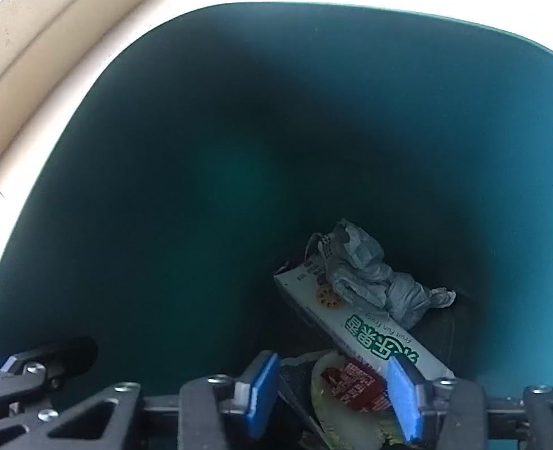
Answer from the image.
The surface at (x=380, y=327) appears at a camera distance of thirteen inches.
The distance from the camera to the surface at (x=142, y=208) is nine inches.
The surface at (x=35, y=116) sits twenty-six inches from the camera.
